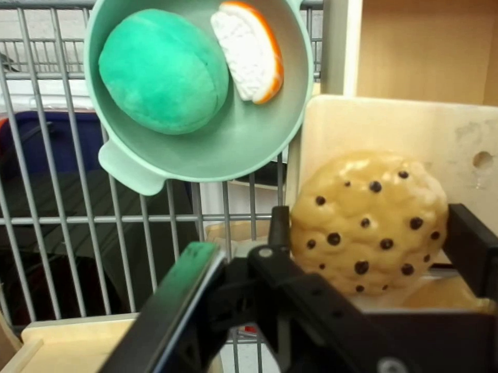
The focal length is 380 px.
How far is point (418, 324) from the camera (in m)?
0.092
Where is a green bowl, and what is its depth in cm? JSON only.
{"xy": [218, 153], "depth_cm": 24.1}
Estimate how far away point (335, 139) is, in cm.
15.3
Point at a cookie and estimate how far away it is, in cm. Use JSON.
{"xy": [371, 207], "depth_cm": 15.2}
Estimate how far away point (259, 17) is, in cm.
20.7
